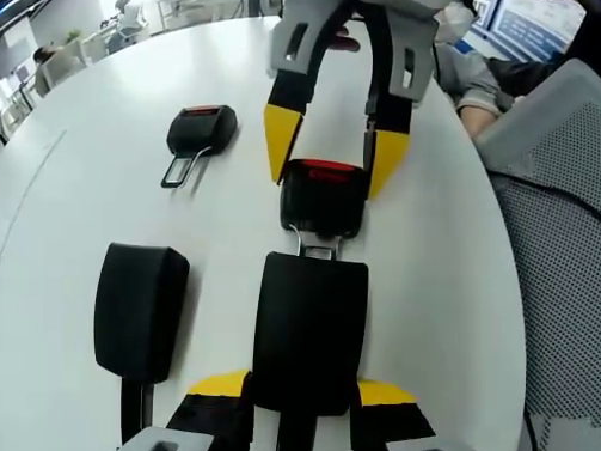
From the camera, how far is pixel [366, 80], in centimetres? 26.8 cm.
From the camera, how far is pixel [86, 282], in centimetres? 13.5 cm.
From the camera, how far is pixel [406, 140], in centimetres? 14.0 cm.
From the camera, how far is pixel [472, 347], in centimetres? 12.3 cm.
